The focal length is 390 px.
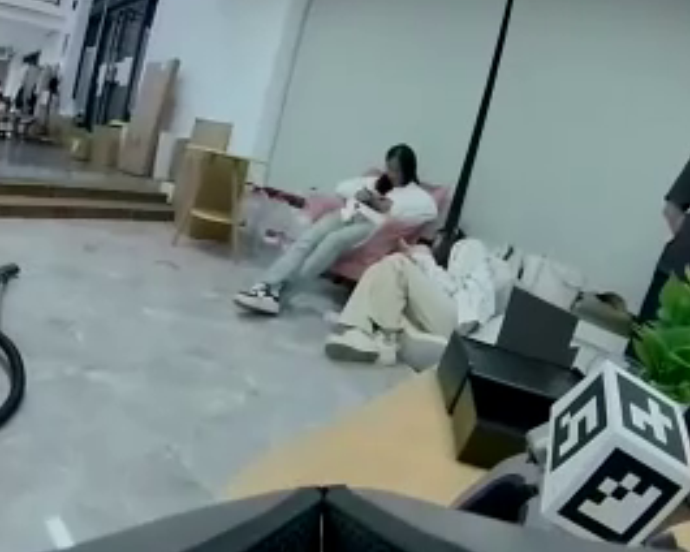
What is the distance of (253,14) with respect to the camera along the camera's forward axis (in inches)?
126.63

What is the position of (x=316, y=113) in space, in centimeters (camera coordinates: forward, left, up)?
(315.3, 22.6, 135.3)

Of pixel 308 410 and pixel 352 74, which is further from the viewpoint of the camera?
pixel 352 74

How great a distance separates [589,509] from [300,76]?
3.60 meters

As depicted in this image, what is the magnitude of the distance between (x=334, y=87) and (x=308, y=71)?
0.34 metres

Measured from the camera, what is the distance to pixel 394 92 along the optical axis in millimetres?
2768

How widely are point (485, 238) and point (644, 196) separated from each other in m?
0.98

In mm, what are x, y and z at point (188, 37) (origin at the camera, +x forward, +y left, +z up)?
(3735, 1640, 2594)

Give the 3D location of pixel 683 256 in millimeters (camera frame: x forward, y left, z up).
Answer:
(1144, -1166, 80)

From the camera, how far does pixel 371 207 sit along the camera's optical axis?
237.2cm

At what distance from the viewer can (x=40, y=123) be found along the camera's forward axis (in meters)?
5.40

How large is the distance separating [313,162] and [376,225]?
1284mm

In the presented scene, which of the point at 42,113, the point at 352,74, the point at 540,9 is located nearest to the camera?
the point at 540,9

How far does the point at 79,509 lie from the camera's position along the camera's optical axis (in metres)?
0.64

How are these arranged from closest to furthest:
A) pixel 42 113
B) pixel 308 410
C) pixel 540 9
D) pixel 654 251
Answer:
pixel 308 410, pixel 654 251, pixel 540 9, pixel 42 113

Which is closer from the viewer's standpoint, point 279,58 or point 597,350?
point 597,350

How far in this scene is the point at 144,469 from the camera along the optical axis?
31.62 inches

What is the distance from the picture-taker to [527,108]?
229.3cm

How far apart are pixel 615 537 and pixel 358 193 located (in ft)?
7.69

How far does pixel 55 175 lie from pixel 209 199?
1.55 metres

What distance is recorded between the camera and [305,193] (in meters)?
3.25

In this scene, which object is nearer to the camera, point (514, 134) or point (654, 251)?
point (654, 251)

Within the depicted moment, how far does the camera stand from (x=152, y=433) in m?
0.93
